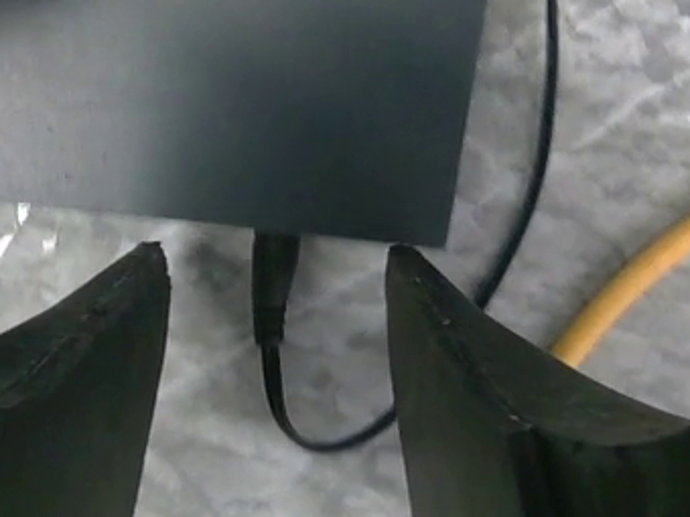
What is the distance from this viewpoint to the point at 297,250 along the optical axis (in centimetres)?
16.3

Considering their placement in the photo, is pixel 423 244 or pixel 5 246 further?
pixel 5 246

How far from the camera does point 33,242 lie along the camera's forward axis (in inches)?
6.34

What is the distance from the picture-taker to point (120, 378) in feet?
0.373

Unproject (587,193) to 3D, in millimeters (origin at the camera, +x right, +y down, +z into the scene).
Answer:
(49, -13, 163)

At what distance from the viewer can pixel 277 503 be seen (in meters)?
0.185

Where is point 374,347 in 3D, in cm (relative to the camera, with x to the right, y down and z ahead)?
(0.6, 1.8, 17.3)

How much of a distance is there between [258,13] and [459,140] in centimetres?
3.9

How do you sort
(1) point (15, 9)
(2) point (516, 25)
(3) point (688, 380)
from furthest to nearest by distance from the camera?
1. (3) point (688, 380)
2. (2) point (516, 25)
3. (1) point (15, 9)

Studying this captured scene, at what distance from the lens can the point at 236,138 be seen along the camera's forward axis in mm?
131

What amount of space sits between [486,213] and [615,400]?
0.280ft

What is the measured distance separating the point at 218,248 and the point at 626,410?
4.00 inches

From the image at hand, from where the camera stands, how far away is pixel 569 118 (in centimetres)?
15.7

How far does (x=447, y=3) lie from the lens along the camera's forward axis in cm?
12.4

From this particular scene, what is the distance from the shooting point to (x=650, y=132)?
0.522 feet

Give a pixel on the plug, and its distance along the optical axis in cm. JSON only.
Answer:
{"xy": [272, 292], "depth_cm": 16.5}

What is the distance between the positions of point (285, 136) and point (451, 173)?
2.8 centimetres

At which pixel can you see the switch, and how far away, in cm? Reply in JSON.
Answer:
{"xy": [246, 47], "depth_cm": 12.5}

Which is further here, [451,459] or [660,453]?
[451,459]
